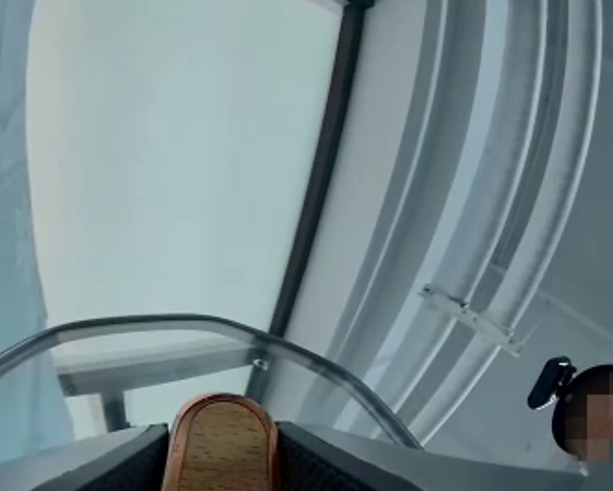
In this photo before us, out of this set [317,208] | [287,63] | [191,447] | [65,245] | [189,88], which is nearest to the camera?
[191,447]

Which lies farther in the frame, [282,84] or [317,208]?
[317,208]

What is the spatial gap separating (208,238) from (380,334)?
0.889 m

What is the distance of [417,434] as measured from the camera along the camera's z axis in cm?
110.5

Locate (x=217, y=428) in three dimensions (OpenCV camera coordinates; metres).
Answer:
(-0.027, 0.062, 0.079)

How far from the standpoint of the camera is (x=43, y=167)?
58.3 centimetres

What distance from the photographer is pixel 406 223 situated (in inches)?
48.63

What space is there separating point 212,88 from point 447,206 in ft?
3.161

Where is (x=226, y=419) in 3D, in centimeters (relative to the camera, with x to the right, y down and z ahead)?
(-2.5, 6.0, 8.2)

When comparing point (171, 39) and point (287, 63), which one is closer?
point (171, 39)

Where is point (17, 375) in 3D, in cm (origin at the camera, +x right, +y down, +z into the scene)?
(-39.4, 17.7, 22.8)

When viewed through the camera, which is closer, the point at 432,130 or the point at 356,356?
the point at 432,130

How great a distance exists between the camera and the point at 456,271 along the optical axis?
108.1cm

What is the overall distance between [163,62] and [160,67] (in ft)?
0.072

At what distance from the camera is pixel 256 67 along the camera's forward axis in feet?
3.081

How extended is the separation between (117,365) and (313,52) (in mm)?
1534

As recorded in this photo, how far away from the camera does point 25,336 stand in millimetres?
291

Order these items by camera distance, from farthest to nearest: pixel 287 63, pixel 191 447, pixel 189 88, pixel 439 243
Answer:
1. pixel 439 243
2. pixel 287 63
3. pixel 189 88
4. pixel 191 447

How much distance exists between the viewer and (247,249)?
118.1 cm

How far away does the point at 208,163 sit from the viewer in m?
0.943

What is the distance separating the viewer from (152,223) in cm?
87.4

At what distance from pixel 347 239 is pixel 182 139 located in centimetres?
73.4

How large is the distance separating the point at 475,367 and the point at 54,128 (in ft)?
5.344
